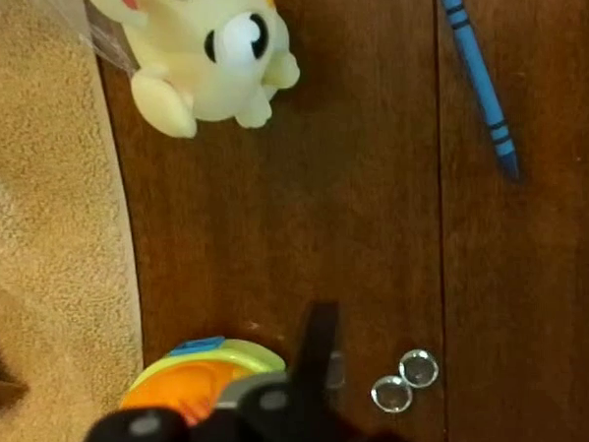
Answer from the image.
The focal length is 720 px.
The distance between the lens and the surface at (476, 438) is 0.342 meters.
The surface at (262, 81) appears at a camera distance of 0.284 meters.
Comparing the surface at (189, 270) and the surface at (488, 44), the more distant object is the surface at (189, 270).
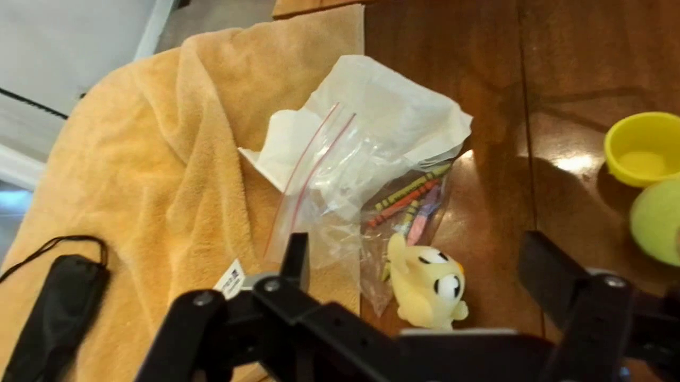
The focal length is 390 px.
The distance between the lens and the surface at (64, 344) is 0.445 meters.
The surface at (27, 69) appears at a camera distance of 1.492 meters.
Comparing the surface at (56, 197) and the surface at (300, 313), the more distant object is the surface at (56, 197).
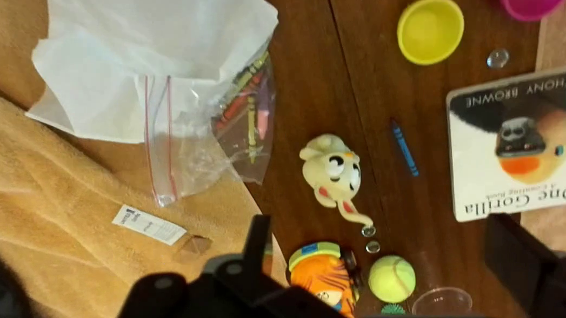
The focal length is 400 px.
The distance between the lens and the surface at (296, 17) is 0.386 meters.
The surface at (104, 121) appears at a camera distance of 0.397 meters.
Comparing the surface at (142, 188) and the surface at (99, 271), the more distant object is the surface at (99, 271).
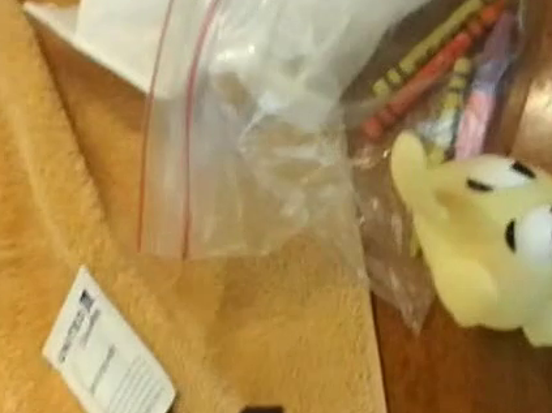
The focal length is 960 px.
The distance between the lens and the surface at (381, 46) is 0.407 meters.
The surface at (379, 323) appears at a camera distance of 0.399 meters.
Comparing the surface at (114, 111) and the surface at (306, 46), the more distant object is the surface at (114, 111).
